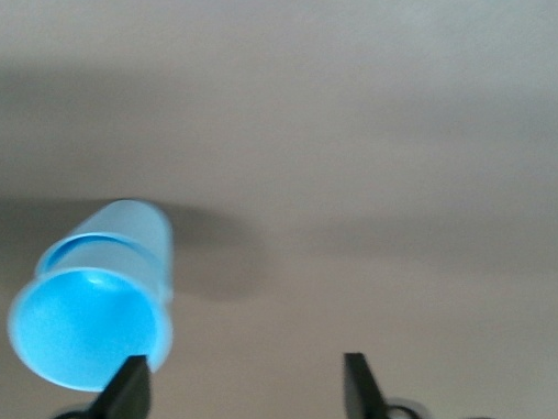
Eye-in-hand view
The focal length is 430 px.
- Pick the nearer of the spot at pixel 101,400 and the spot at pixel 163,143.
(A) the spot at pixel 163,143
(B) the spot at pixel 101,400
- (B)
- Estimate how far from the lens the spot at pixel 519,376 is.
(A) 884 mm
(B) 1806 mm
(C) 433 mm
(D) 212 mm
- (C)
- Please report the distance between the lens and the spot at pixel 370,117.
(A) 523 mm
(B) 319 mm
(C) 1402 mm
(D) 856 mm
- (B)
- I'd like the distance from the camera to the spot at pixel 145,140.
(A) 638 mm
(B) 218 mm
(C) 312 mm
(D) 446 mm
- (C)
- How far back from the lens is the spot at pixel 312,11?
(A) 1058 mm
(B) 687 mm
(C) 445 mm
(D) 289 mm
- (D)
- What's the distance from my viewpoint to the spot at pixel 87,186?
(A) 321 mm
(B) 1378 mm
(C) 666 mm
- (A)
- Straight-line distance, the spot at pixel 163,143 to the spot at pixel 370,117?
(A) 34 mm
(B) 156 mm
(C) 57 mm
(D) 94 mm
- (B)
